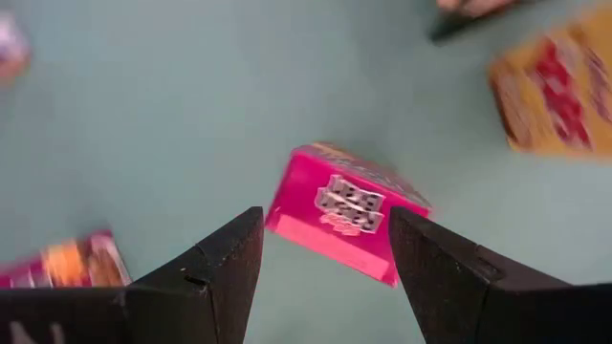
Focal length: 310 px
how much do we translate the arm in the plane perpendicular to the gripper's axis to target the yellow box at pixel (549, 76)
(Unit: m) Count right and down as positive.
(0.124, -0.046)
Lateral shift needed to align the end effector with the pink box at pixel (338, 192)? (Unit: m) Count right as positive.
0.005
